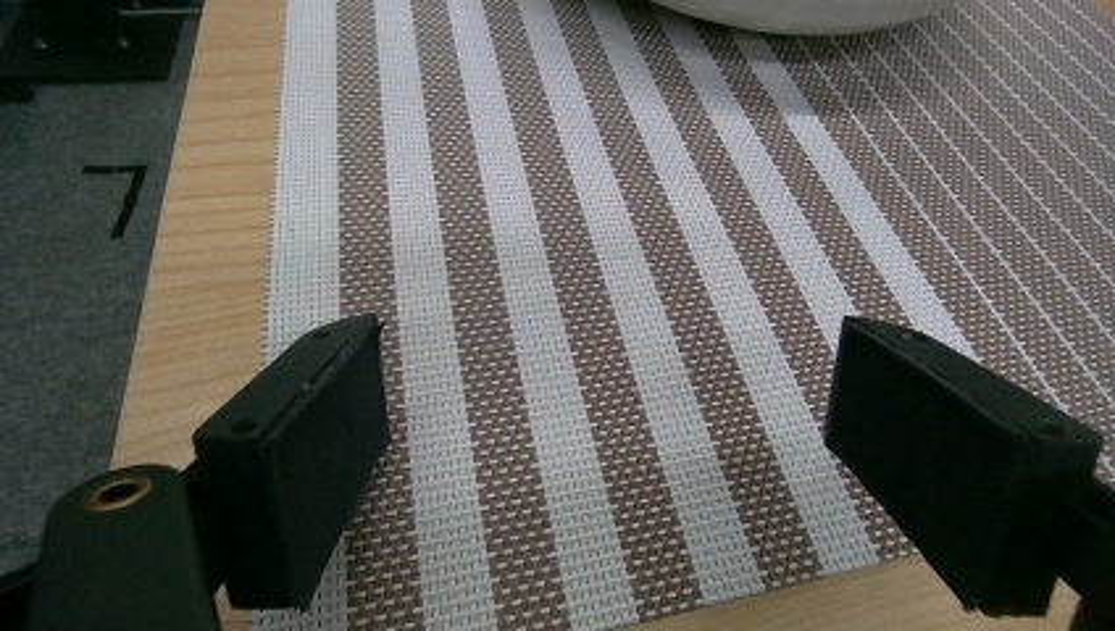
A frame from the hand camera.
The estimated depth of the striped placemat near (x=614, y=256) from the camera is 0.132 m.
